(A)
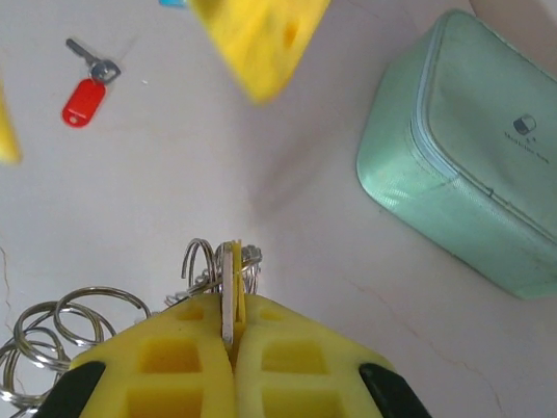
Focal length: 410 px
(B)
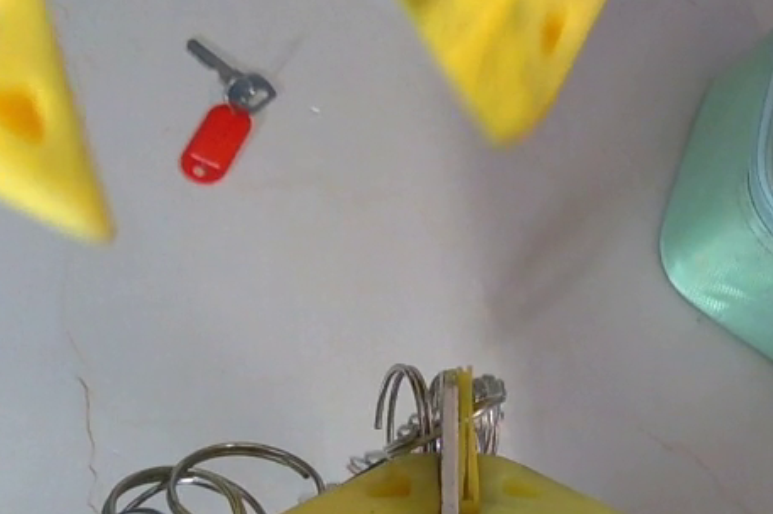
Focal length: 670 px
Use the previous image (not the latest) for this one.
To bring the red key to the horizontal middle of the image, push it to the right.
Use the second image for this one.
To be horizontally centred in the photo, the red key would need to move right.
